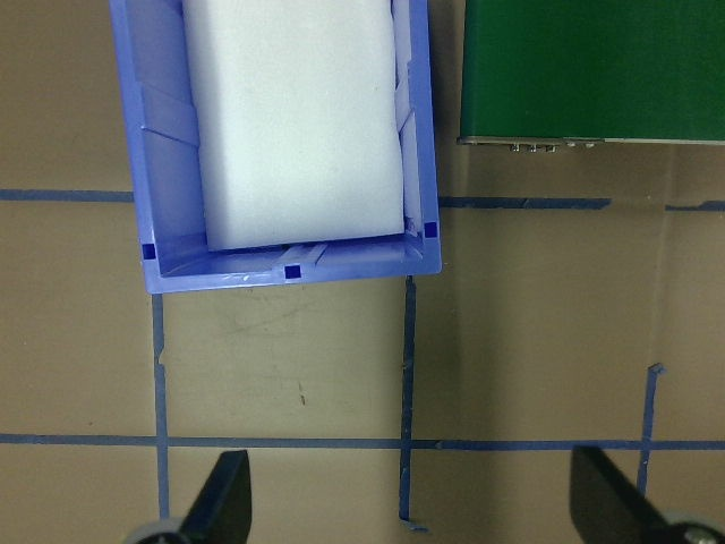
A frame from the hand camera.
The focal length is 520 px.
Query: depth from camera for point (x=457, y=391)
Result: The distance from the camera to point (x=457, y=391) comes out to 514mm.
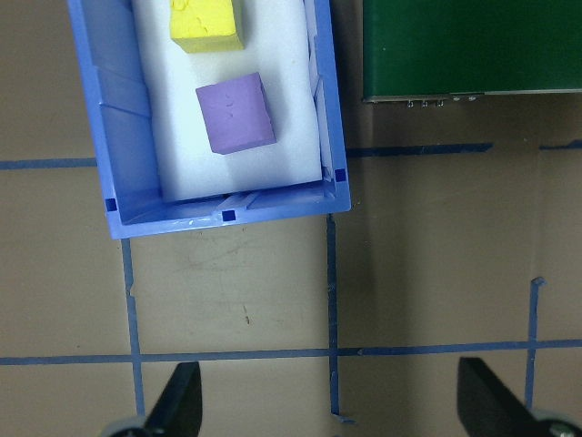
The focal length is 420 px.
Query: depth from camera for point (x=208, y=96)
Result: The distance from the camera to point (x=208, y=96) comes out to 374mm.
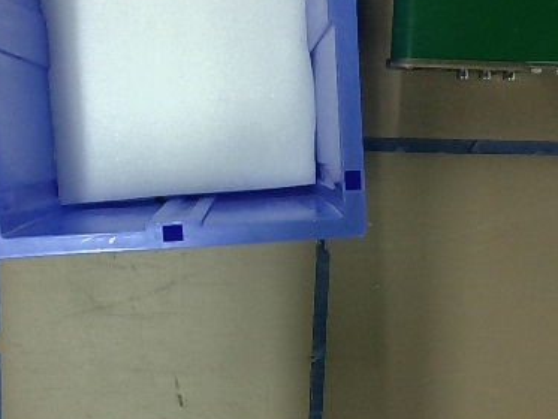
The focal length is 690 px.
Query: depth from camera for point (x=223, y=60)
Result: The distance from the camera to point (x=223, y=60) comes out to 447mm.
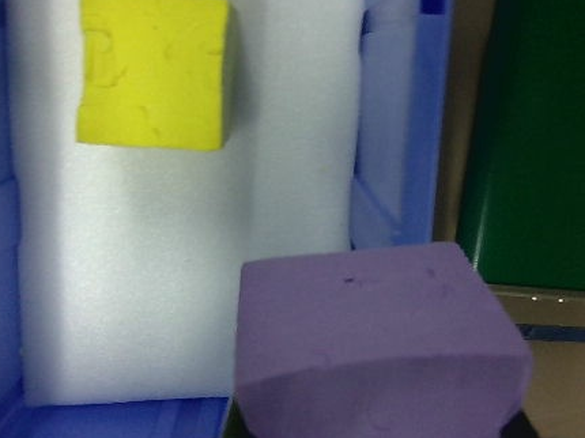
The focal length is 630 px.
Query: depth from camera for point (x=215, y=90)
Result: The distance from the camera to point (x=215, y=90) comes out to 254mm.
